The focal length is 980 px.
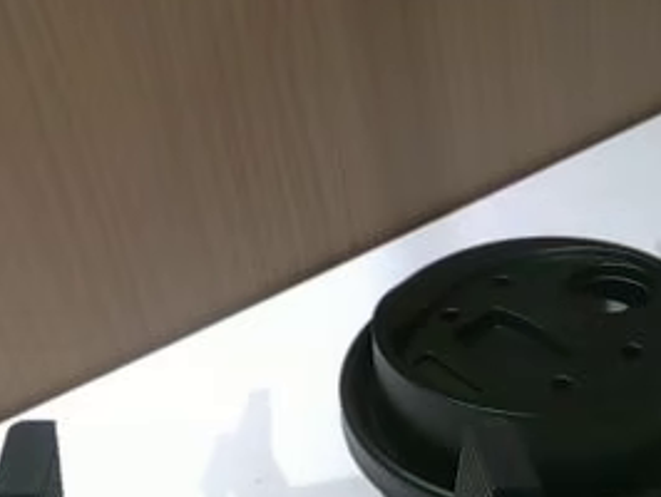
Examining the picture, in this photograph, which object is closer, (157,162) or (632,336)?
(632,336)

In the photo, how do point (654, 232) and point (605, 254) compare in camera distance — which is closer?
point (605, 254)

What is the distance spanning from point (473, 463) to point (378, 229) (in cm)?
29.8

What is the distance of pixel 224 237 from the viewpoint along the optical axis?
0.416 m

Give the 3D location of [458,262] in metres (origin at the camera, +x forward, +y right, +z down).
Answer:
(0.237, 0.030, 0.003)

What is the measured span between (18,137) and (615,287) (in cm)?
22.3

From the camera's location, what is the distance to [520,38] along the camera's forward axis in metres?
0.464

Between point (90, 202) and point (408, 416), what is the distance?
0.709ft

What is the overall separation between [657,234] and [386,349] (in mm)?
259

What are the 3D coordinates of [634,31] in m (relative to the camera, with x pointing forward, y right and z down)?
(0.502, 0.150, -0.108)

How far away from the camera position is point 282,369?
0.390 meters

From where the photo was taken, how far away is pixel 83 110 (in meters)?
0.361

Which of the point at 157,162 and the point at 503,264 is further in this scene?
the point at 157,162

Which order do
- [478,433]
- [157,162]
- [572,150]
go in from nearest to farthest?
[478,433], [157,162], [572,150]

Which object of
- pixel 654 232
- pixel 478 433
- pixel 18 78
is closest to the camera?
pixel 478 433

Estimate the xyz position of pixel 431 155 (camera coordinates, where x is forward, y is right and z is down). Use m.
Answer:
(0.462, 0.046, -0.043)

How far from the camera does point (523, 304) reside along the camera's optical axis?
0.222 metres

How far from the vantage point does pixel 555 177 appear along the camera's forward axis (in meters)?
0.486

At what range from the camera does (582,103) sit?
503 mm

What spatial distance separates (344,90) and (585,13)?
13.7 cm

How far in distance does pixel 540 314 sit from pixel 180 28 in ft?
0.684

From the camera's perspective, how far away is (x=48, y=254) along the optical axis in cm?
37.5

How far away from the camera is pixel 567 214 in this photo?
455 mm
